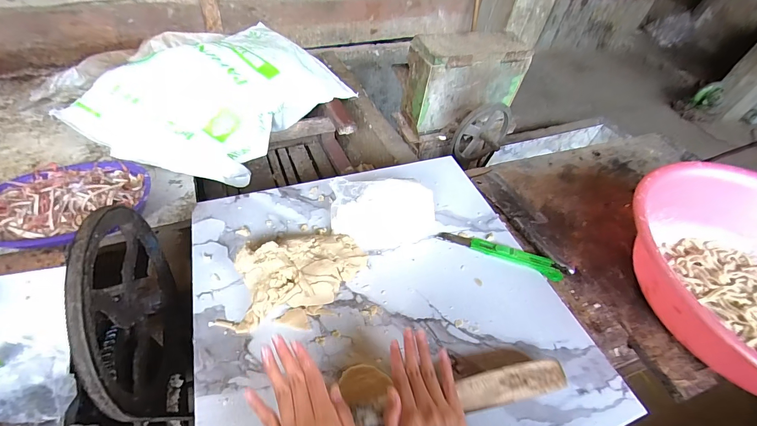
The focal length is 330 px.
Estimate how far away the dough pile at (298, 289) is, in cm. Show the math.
Edges: (211, 325), (368, 255)
Physical size ≈ 23.3 cm
Size in pixels = √((368 − 211)² + (325 − 255)²) = 172 px
Depth = focal length × physical size / size in pixels = 330 × 23.3 / 172 = 44.7 cm
